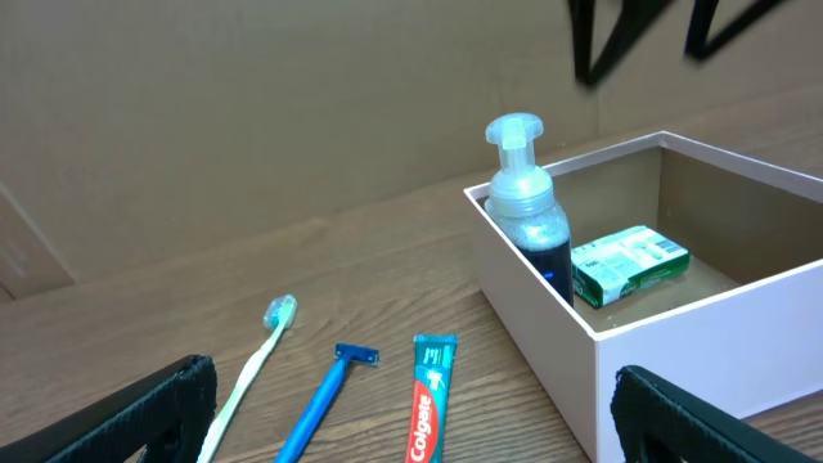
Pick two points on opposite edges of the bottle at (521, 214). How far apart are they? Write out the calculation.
Real size ≈ 4.3 cm
Edges: (495, 221), (558, 205)
Apparent size = √((558 − 495)² + (221 − 205)²) = 65 px
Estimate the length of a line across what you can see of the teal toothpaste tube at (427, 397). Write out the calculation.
Real size ≈ 2.3 cm
Edges: (414, 397), (447, 399)
Apparent size = √((447 − 414)² + (399 − 397)²) = 33 px
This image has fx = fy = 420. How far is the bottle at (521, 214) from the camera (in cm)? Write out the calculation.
Depth = focal length × real size / apparent size = 420 × 4.3 / 65 = 27.8 cm
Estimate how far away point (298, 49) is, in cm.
50.6
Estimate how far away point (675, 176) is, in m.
0.36
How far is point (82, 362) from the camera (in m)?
0.43
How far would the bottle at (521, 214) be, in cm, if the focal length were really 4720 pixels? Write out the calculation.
Depth = focal length × real size / apparent size = 4720 × 4.3 / 65 = 312.2 cm
